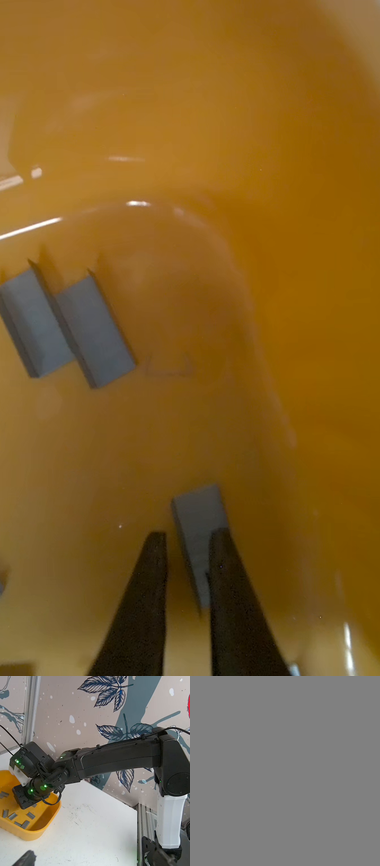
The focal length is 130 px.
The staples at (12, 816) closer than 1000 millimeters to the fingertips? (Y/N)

Y.

